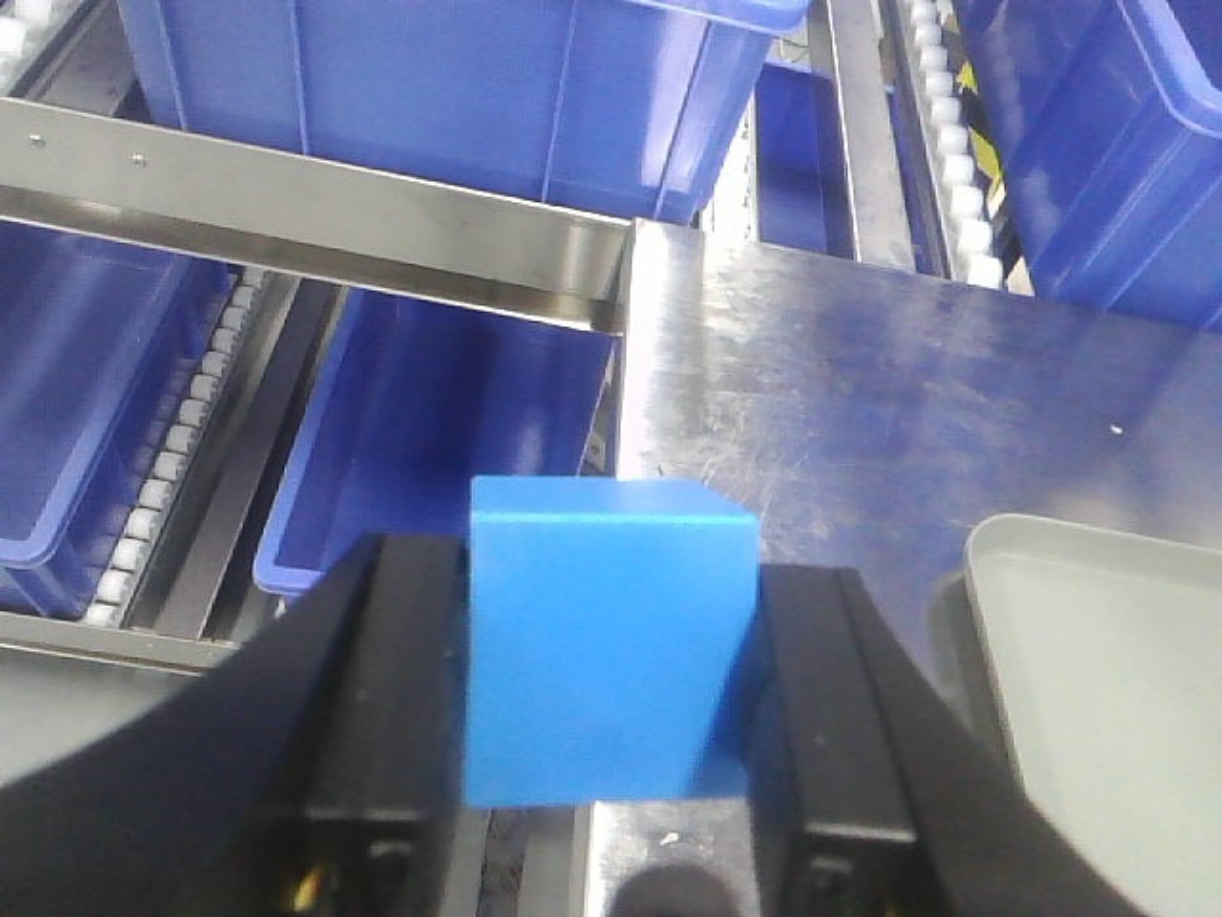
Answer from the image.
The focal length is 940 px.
- the blue block located at column 613, row 587 est. width (meters): 0.03
